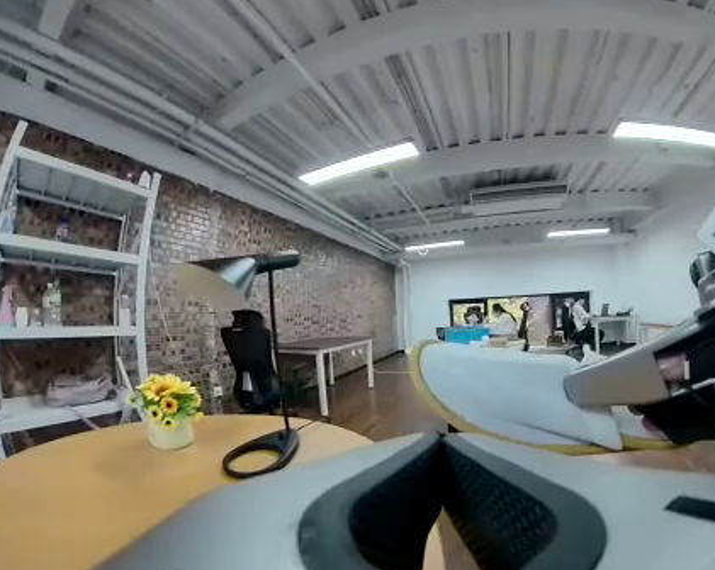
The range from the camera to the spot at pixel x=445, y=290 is 5.77 m.
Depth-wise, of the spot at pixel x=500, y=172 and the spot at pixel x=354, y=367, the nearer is the spot at pixel x=500, y=172.
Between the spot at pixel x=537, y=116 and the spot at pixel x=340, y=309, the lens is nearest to the spot at pixel x=537, y=116.
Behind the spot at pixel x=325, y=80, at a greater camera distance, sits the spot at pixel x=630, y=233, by 1.36 m.
